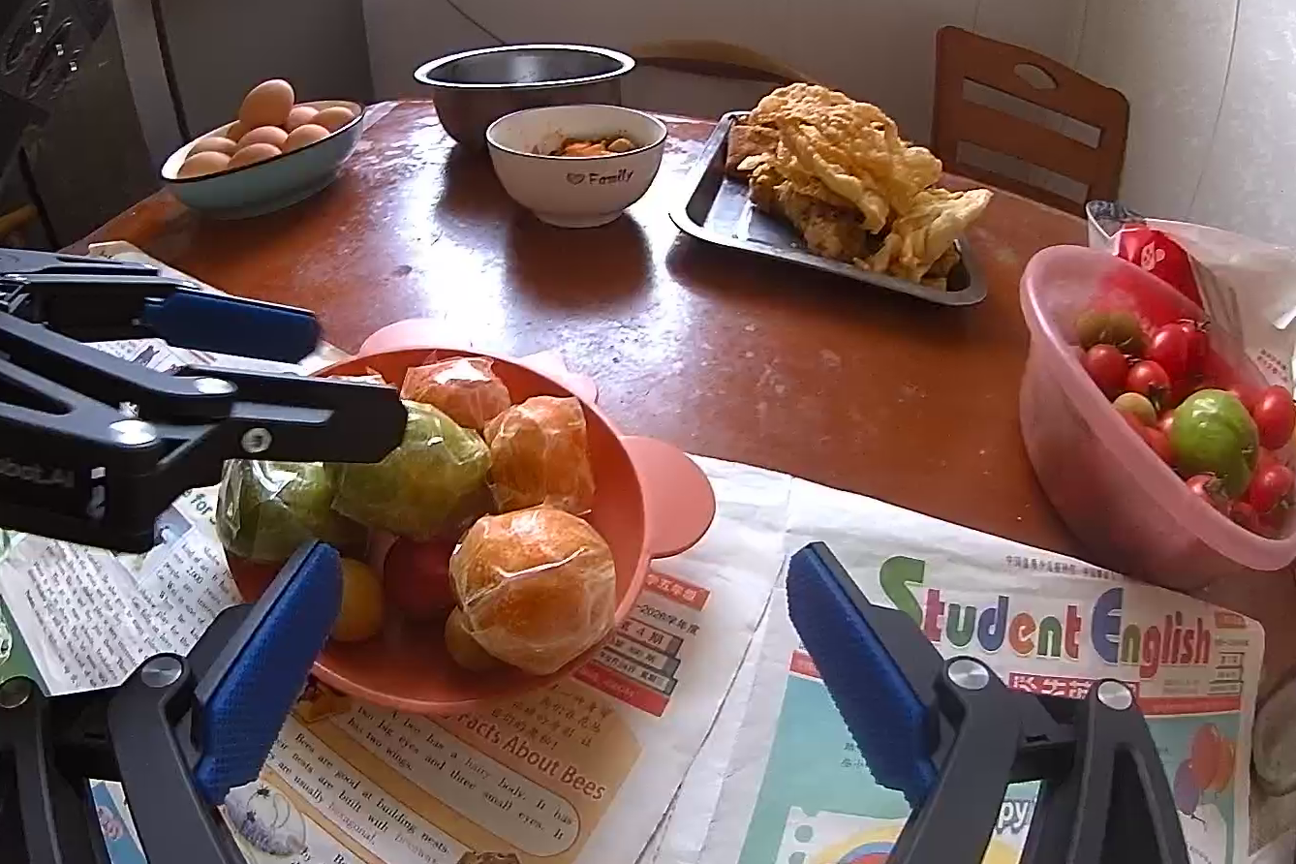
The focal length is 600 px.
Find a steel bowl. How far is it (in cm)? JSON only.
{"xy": [465, 97], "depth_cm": 41.1}
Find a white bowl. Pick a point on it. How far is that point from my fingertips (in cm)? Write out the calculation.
Where the fingertips would meet: pixel (569, 554), depth ~ 12.9 cm
White bowl: pixel (562, 189), depth ~ 33.0 cm
Ahead = object depth - fingertip depth = 33.0 - 12.9 = 20.1 cm
Right of the fingertips ~ -0.2 cm
Down from the fingertips ~ -15.2 cm
Straight-line distance = sqrt(ahead**2 + right**2 + down**2) = sqrt(20.1**2 + (-0.2)**2 + (-15.2)**2) = 25.2 cm
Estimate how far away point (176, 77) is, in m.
0.653
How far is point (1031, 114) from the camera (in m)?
0.725
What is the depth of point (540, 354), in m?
0.280
